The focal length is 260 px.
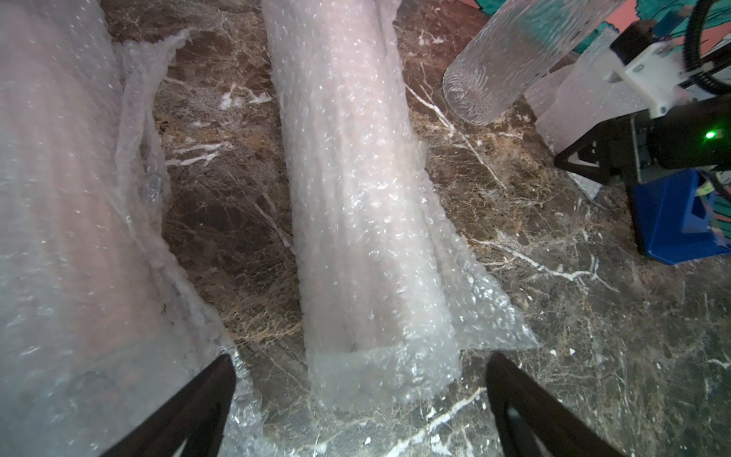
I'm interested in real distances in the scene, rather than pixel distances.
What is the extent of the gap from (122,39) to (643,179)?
0.484 metres

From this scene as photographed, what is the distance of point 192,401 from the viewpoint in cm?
7.3

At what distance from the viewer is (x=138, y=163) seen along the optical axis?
0.471 feet

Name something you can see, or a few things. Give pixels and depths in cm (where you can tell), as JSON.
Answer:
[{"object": "blue tape dispenser", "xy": [672, 221]}, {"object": "long roll", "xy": [367, 198], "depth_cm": 14.5}]

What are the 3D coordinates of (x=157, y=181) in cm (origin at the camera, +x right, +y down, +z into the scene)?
(-11.8, -2.2, 15.0)

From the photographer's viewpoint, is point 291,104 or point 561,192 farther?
point 561,192

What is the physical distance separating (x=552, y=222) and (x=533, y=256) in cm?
6.0

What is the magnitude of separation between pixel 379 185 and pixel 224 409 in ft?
0.380

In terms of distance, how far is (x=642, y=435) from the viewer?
0.272 m

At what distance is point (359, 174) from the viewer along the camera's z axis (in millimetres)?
148

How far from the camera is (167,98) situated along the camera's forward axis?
0.205 m

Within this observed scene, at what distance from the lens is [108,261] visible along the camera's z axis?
0.123 m

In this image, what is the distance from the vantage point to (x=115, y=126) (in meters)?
0.152

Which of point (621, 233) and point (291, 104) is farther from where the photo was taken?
point (621, 233)

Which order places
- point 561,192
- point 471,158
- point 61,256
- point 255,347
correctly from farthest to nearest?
point 561,192 → point 471,158 → point 255,347 → point 61,256

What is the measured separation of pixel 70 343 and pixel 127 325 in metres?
0.018

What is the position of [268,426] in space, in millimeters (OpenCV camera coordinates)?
(-60, 127, 170)

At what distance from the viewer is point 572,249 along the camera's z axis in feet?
1.038
